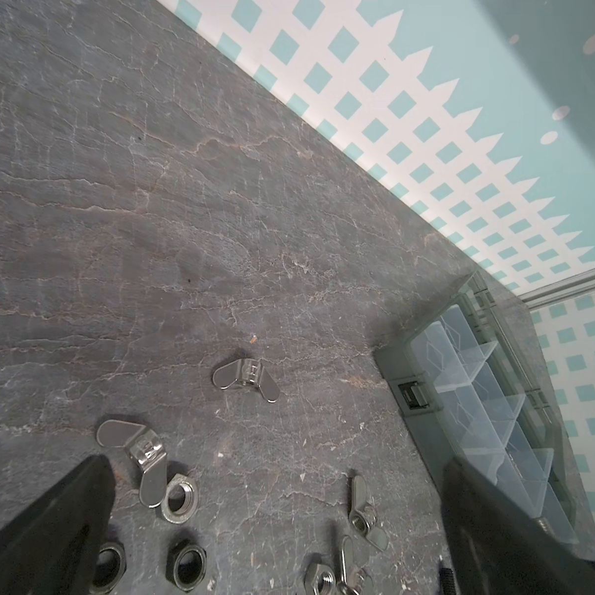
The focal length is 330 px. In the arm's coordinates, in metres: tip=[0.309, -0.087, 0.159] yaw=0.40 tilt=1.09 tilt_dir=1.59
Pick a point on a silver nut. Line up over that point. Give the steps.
Silver nut: at (182, 484)
Going straight down, the gripper lands at: (125, 483)
Offset right in the image ≈ 0.034 m
Offset up in the image ≈ -0.001 m
Image right, in the arm's axes = (cos(yaw), sin(yaw)) = (cos(0.40), sin(0.40)) = (0.921, 0.389)
Image up, in the arm's axes = (-sin(yaw), cos(yaw)) = (-0.389, 0.921)
Move = offset right * image right + offset up * image up = 0.034 * (0.921, 0.389) + (-0.001) * (-0.389, 0.921) = (0.032, 0.012) m
Target = tip + move = (0.309, -0.087) + (0.032, 0.012) = (0.341, -0.075) m
Distance to move = sqrt(0.032^2 + 0.012^2) = 0.034 m
Lined up before moving (within 0.02 m)? 0.034 >= 0.02, so no
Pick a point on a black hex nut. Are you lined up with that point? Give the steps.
Black hex nut: at (185, 556)
Going straight down, the gripper lands at: (125, 483)
Offset right in the image ≈ 0.040 m
Offset up in the image ≈ -0.037 m
Image right, in the arm's axes = (cos(yaw), sin(yaw)) = (cos(0.40), sin(0.40)) = (0.921, 0.389)
Image up, in the arm's axes = (-sin(yaw), cos(yaw)) = (-0.389, 0.921)
Move = offset right * image right + offset up * image up = 0.040 * (0.921, 0.389) + (-0.037) * (-0.389, 0.921) = (0.051, -0.019) m
Target = tip + move = (0.309, -0.087) + (0.051, -0.019) = (0.360, -0.106) m
Distance to move = sqrt(0.051^2 + (-0.019)^2) = 0.054 m
Lined up (within 0.02 m)? 0.054 >= 0.02, so no
